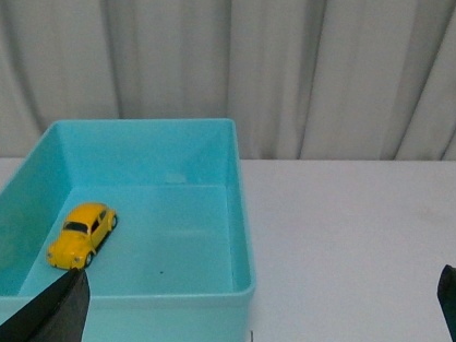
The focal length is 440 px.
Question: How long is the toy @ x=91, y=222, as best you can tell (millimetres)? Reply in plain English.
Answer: Roughly 83 millimetres.

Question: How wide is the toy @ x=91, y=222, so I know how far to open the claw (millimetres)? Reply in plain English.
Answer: Around 43 millimetres across.

